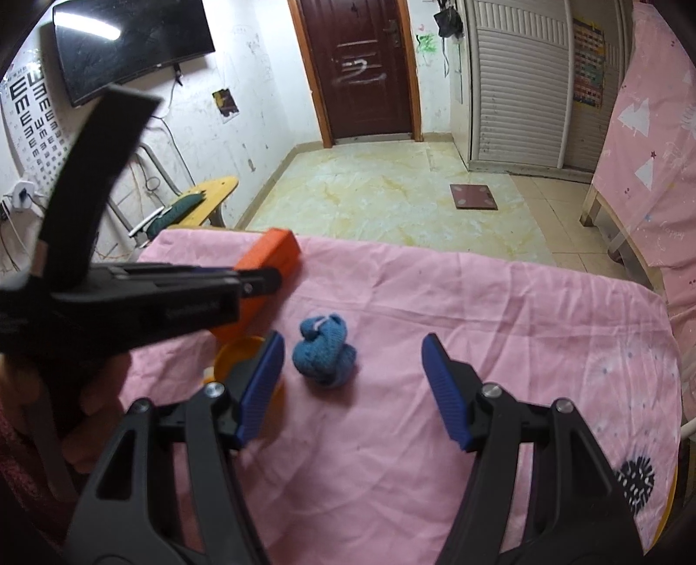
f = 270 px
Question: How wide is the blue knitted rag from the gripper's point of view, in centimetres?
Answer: Approximately 3.1 cm.

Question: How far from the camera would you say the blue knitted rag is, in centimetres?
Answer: Approximately 12.9 cm.

